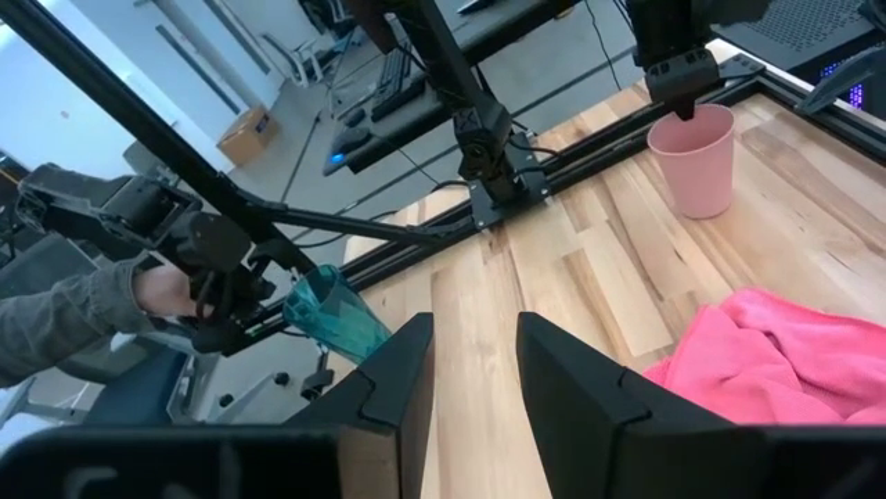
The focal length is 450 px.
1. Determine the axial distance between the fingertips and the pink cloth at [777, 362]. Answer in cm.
20.8 centimeters
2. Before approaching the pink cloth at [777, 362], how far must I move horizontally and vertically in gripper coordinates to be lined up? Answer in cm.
right: 26.1 centimeters, down: 15.2 centimeters
